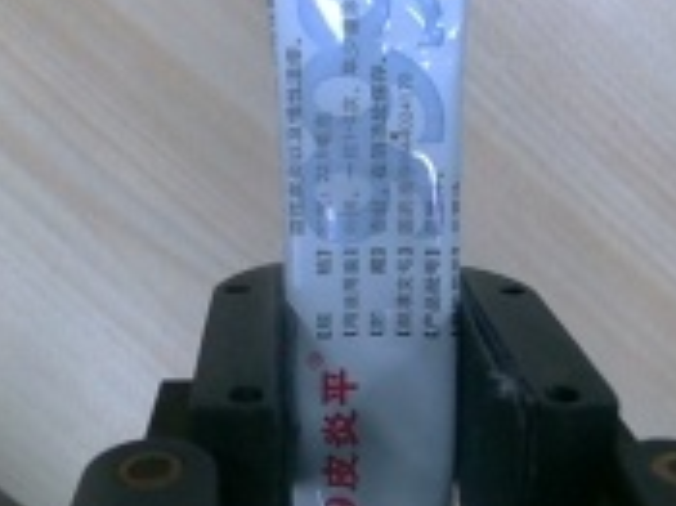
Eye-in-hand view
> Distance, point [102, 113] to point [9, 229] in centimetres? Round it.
3
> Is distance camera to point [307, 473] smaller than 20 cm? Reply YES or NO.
YES
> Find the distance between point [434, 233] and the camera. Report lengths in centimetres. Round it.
9
